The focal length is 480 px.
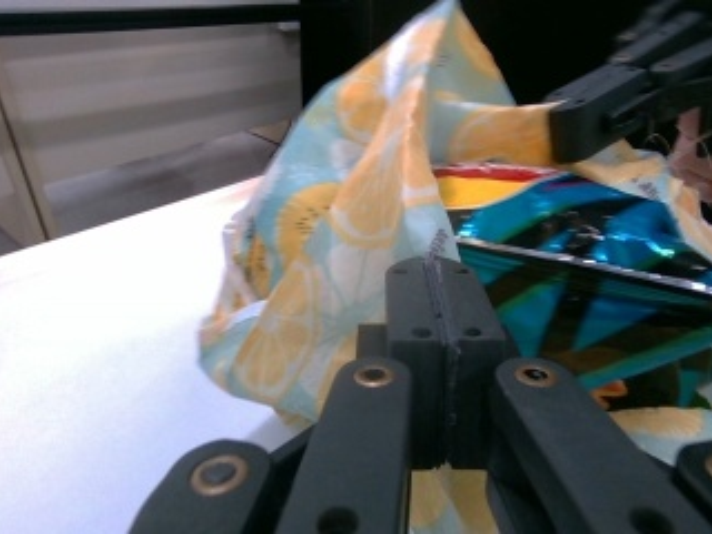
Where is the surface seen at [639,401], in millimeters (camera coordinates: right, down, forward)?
(85, 40, 139)

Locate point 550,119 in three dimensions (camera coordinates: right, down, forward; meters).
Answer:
(0.074, -0.056, 0.180)

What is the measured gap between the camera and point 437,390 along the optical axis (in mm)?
79

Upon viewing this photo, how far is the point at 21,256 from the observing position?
440 millimetres

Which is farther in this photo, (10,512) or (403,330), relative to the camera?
(10,512)

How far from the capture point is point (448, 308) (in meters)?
0.086

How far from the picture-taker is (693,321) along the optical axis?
106mm

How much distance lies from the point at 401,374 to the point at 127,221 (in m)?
0.500

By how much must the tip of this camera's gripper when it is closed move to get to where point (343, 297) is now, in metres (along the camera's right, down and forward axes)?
(-0.019, 0.002, 0.045)

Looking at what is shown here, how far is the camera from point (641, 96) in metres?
0.177

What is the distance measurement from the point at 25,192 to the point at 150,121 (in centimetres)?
39.2

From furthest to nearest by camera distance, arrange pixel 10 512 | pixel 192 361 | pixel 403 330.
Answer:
pixel 192 361
pixel 10 512
pixel 403 330

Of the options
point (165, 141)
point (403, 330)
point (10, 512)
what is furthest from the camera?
point (165, 141)

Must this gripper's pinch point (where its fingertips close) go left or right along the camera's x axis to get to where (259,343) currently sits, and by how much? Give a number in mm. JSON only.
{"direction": "left", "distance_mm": 51}

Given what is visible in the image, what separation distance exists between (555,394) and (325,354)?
105 mm

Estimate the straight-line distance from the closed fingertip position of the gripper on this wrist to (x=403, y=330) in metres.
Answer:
0.032

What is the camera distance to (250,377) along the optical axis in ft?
0.601

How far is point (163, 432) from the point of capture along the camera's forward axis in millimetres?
288

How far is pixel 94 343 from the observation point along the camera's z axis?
1.122 ft

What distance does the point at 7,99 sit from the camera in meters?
1.240

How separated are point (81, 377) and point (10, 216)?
1.306m

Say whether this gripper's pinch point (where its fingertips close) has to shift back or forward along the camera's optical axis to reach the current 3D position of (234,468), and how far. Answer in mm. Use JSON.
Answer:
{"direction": "back", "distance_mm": 55}

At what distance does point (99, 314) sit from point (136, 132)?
1296 mm

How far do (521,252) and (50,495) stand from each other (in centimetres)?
26.9

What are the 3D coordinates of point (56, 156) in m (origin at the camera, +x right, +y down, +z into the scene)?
(-0.828, -0.306, 1.376)

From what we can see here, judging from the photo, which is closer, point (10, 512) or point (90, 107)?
point (10, 512)

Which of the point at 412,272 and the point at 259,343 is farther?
the point at 259,343
